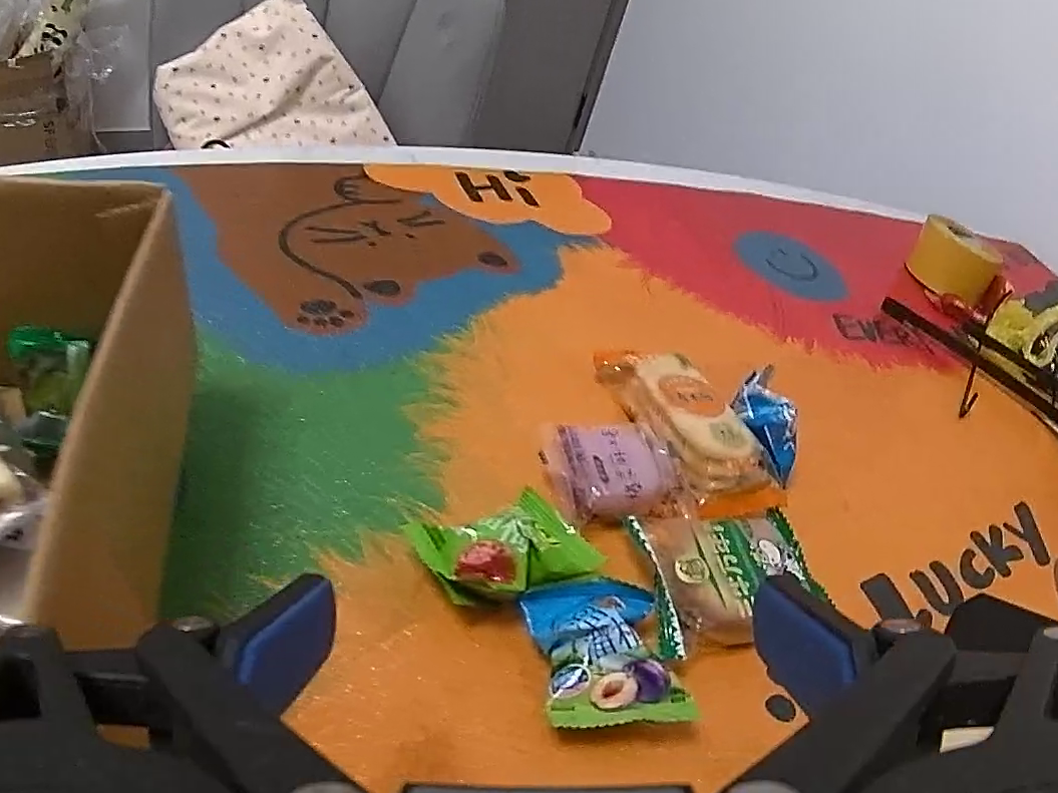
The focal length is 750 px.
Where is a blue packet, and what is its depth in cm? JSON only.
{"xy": [762, 409], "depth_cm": 34.2}
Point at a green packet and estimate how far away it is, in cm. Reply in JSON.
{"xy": [516, 549], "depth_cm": 25.0}
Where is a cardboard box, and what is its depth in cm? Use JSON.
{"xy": [43, 264], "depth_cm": 22.6}
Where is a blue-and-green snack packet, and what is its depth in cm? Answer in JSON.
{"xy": [606, 681], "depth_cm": 23.1}
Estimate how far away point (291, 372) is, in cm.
32.2
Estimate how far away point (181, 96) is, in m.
0.794
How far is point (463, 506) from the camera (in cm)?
29.4
